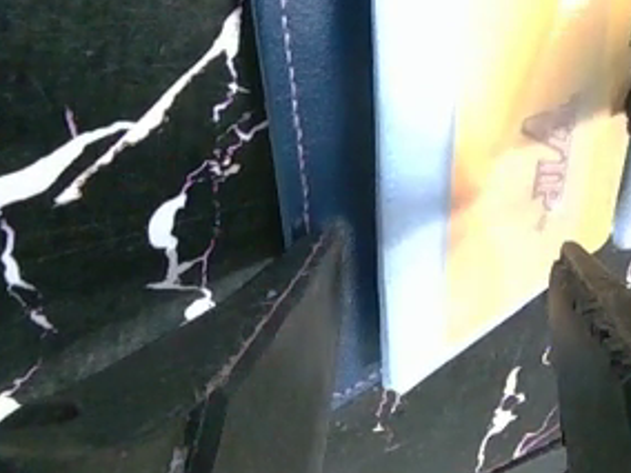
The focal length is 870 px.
Between the surface at 376,194 and the surface at 58,41, what's closest to the camera?
surface at 58,41
does the surface at 192,67 sit further than 5.5 cm away from the lens
Yes.
So which is further, the surface at 129,125 or the surface at 274,405?
surface at 129,125
